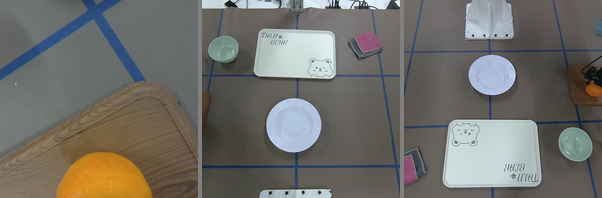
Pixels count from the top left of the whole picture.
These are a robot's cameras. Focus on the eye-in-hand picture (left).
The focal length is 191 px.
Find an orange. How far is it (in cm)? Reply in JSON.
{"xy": [104, 175], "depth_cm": 13.6}
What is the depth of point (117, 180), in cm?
13.4
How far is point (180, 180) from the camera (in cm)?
17.1
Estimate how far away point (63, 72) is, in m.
0.19
